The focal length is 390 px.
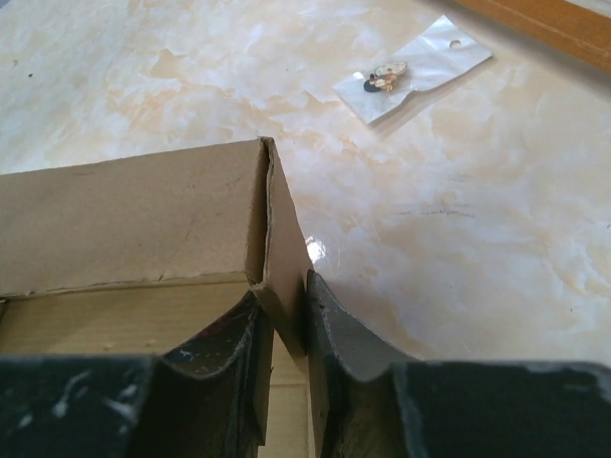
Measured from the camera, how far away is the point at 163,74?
0.31 m

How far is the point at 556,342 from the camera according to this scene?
0.494 feet

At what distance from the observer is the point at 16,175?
0.13 metres

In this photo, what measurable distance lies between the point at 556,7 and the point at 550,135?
0.197 feet

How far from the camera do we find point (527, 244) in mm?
168

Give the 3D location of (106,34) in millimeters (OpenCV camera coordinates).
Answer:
(-187, -184, 364)

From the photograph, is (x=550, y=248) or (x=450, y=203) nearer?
(x=550, y=248)

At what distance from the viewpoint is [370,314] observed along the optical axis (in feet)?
0.58

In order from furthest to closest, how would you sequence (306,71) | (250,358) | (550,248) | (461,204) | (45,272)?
(306,71), (461,204), (550,248), (45,272), (250,358)

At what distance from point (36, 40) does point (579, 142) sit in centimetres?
49.8

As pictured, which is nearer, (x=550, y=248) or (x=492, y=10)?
(x=550, y=248)

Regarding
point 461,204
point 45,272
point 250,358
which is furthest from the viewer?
point 461,204

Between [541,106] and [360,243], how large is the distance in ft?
0.36

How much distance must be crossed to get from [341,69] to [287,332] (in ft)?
0.60

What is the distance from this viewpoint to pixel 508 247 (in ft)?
0.56

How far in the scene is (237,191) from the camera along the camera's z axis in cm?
10.9

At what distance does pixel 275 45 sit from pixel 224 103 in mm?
56

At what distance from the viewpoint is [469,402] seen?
0.03 m

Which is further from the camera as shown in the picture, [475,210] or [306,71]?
[306,71]

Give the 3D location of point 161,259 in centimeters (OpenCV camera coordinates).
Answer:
(-3.7, 0.8, 9.9)

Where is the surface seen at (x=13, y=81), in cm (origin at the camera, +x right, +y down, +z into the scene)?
(-29.6, -14.9, 38.9)

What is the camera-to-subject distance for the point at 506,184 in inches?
7.14

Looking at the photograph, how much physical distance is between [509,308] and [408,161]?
0.09 m
